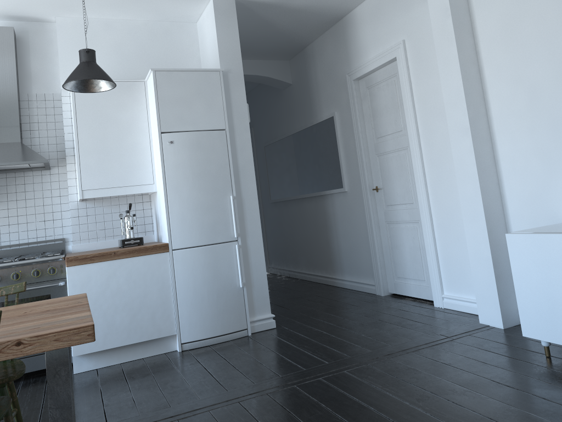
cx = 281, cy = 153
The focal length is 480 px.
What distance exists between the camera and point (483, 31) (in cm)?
371

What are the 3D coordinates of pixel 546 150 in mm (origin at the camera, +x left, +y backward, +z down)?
(-1809, -3294, -17)

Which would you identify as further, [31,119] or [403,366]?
[31,119]

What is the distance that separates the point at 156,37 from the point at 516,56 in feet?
11.0

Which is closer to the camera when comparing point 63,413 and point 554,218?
point 63,413

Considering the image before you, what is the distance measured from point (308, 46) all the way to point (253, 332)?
3.67 metres

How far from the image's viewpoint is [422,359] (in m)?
3.06

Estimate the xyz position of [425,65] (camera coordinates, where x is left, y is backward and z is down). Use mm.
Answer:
(-1294, -4324, -788)

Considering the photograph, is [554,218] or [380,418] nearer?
[380,418]

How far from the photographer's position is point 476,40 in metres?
3.78

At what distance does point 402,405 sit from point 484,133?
2.12m

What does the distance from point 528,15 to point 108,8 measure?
3572 mm

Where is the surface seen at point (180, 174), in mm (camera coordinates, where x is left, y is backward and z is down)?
(858, -4119, 180)

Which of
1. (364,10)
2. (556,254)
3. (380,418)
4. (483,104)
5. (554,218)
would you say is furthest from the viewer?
(364,10)

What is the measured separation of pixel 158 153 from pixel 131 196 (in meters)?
0.72

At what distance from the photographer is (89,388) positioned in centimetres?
329

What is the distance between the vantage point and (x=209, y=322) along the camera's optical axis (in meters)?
4.03

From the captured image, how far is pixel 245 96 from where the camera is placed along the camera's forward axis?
4559mm

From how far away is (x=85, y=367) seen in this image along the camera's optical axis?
370 cm

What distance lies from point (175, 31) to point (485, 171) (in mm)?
3311

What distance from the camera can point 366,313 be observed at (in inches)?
175

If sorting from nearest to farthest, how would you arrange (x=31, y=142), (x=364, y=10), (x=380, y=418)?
(x=380, y=418), (x=31, y=142), (x=364, y=10)

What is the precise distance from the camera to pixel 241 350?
3.76 m
